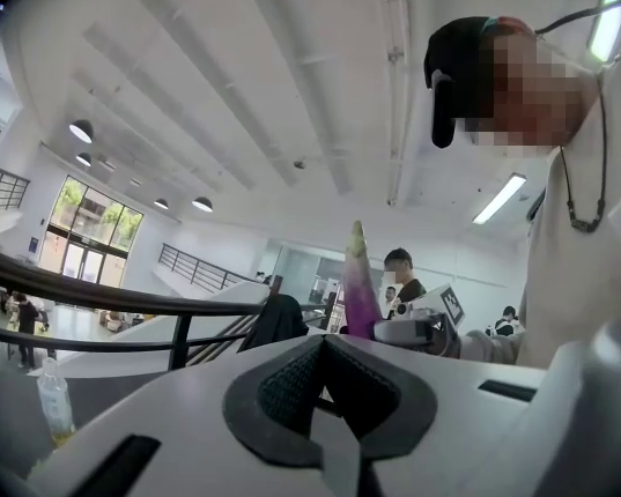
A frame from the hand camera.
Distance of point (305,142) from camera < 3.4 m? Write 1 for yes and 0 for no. 1
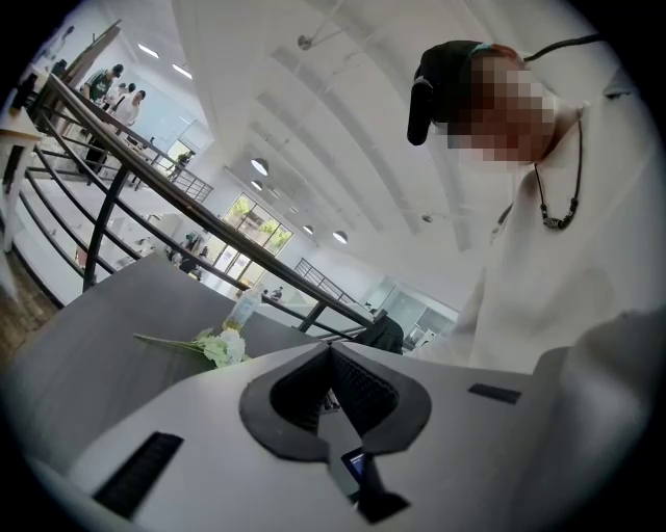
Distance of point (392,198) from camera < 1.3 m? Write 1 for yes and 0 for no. 0
